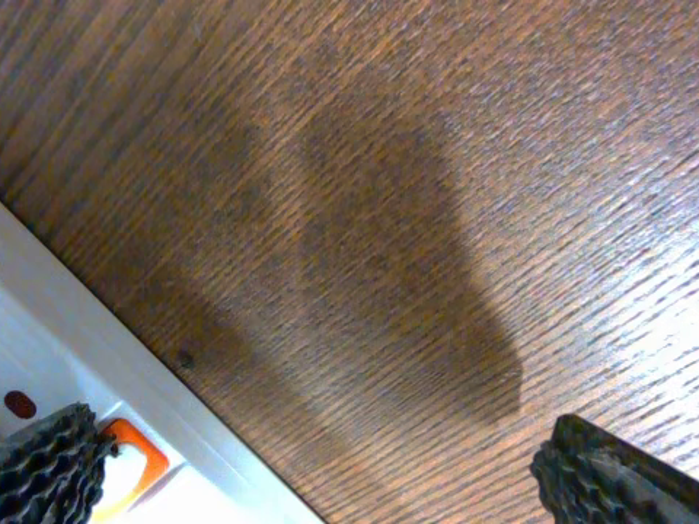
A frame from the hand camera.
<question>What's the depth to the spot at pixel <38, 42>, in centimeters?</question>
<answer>9.3 cm</answer>
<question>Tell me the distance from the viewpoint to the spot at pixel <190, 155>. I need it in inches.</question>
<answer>3.8 in</answer>
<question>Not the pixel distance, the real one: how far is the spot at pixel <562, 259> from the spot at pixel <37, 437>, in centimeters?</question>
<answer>10.1 cm</answer>
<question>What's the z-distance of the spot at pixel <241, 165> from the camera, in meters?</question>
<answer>0.097 m</answer>
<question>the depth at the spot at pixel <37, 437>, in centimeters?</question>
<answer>7.5 cm</answer>
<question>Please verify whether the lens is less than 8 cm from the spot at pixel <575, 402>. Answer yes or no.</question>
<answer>No</answer>
